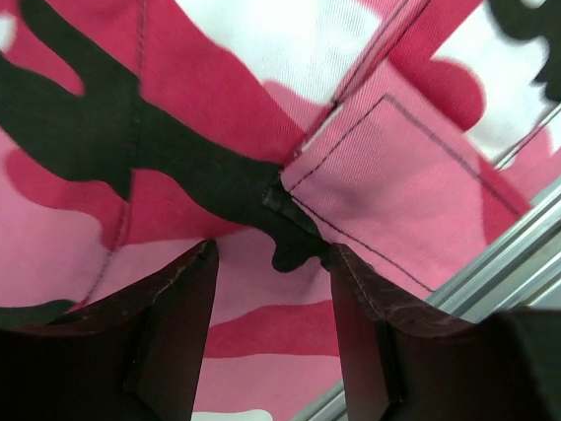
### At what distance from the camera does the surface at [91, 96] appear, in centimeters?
11.5 centimeters

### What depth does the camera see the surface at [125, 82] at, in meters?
0.114 meters

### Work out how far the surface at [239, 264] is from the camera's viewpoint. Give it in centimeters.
15.7 centimeters

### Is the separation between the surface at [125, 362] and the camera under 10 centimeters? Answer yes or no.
Yes

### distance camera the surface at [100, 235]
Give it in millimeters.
136 millimeters

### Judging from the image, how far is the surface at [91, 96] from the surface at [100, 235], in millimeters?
48 millimeters

